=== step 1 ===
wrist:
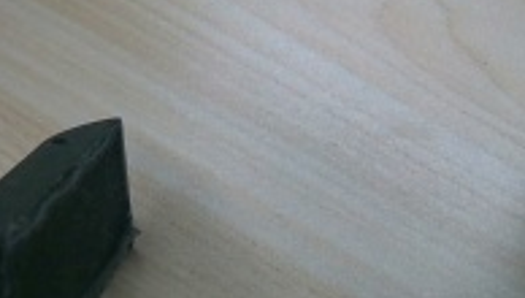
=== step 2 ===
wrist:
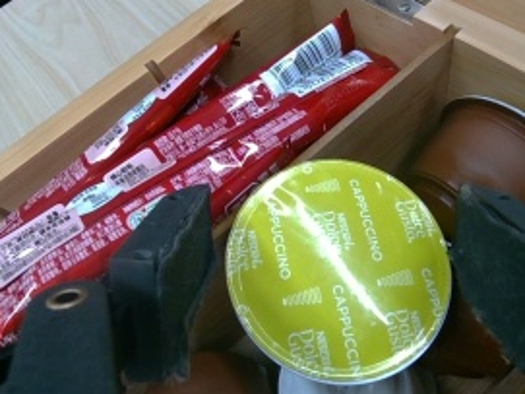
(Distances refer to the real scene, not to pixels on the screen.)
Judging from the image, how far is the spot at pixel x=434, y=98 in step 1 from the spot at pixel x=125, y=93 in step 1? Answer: 6.1 cm
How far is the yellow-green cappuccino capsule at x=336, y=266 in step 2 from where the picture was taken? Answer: 9.6 cm
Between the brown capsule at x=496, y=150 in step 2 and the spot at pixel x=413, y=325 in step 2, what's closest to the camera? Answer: The spot at pixel x=413, y=325 in step 2
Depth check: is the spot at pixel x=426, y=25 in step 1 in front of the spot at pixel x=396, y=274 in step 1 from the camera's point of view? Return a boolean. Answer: False
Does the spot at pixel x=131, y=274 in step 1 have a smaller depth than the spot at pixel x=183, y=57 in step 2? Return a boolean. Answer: True
